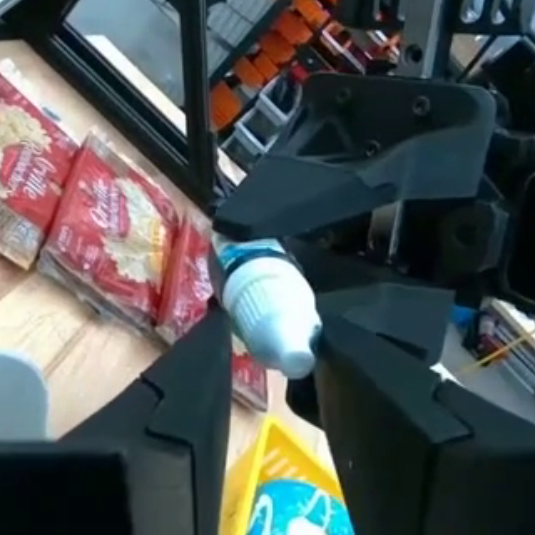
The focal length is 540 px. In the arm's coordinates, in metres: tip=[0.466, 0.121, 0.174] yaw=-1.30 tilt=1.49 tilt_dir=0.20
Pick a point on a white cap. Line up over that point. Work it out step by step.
White cap: pixel (270, 306)
Spot straight below the gripper: (270, 330)
Gap right in the image ≈ -0.009 m
Gap up in the image ≈ -0.010 m, after correcting for the viewing angle (in raw pixels, the point is above the landing spot)
Image right, in the arm's axes = (cos(yaw), sin(yaw)) = (cos(-1.30), sin(-1.30)) = (0.267, -0.964)
Image up, in the arm's axes = (-sin(yaw), cos(yaw)) = (0.964, 0.267)
Move = gap right × image right + gap up × image up = -0.009 × (0.267, -0.964) + (-0.010) × (0.964, 0.267) = (-0.012, 0.006) m
Target = tip + move = (0.466, 0.121) + (-0.012, 0.006) = (0.454, 0.127) m
Distance to move = √((-0.012)² + 0.006²) = 0.013 m
Lined up to begin with (within 0.02 m)? 0.013 < 0.02, so yes
